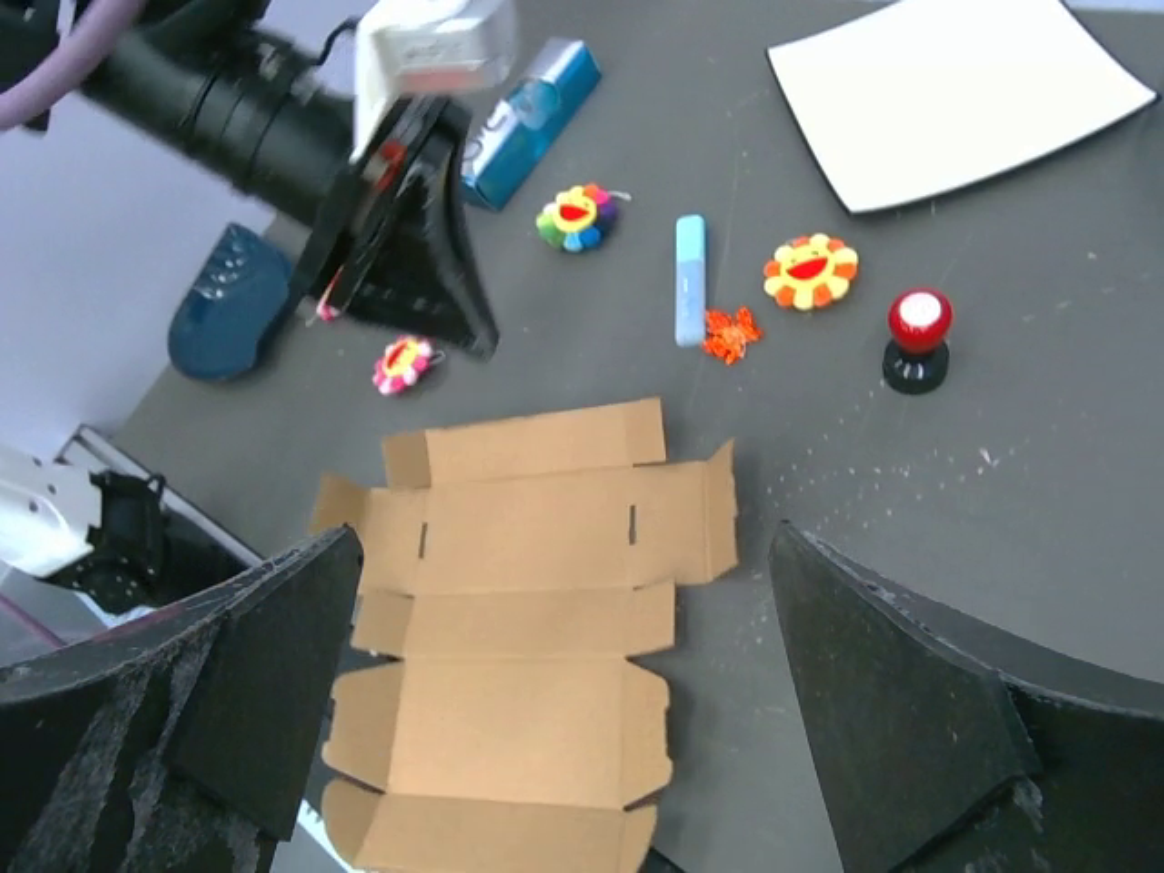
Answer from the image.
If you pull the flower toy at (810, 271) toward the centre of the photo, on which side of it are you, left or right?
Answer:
left
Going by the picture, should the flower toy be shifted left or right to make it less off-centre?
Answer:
left
